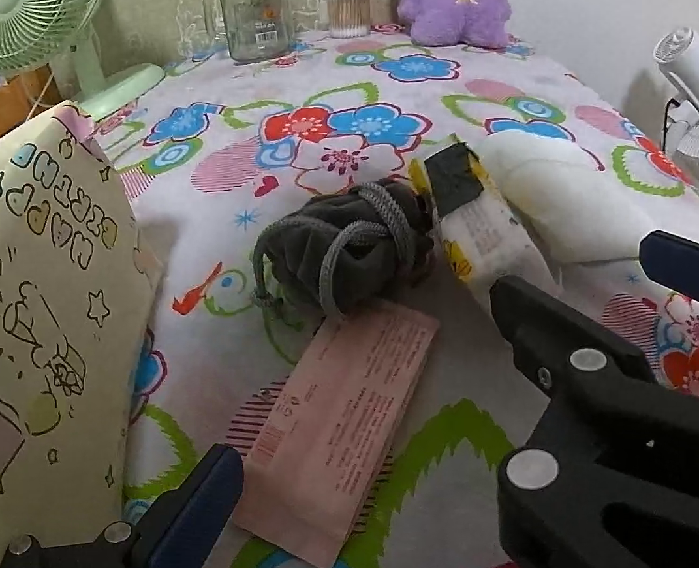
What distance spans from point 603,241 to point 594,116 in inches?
7.92

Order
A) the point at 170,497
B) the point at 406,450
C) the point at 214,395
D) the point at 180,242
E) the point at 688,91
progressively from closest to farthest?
the point at 170,497, the point at 406,450, the point at 214,395, the point at 180,242, the point at 688,91

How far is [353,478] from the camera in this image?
10.5 cm

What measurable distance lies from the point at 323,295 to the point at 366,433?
0.043 metres

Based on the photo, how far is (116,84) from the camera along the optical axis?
0.409 metres

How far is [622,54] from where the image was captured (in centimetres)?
50.6

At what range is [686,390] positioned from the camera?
4.44 inches

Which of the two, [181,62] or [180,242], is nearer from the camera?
[180,242]

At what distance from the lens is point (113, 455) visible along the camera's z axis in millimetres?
110

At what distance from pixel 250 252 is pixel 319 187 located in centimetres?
5.5

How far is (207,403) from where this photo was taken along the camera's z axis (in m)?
0.134

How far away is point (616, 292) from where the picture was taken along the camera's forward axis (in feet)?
0.485

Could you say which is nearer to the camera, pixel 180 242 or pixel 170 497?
pixel 170 497

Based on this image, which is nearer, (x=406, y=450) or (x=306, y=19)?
(x=406, y=450)

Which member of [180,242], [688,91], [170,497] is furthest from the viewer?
[688,91]

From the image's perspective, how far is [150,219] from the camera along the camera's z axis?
215 mm

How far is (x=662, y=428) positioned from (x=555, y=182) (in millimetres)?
144

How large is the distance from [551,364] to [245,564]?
0.336 ft

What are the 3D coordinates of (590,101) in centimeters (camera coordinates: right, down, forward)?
(21.3, -17.8, 29.5)

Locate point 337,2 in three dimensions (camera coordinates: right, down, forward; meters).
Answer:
(-0.029, -0.354, 0.413)

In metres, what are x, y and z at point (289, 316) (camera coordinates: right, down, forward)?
(-0.024, 0.012, 0.156)

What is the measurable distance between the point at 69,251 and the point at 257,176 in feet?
0.439

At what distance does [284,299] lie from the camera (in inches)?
6.35
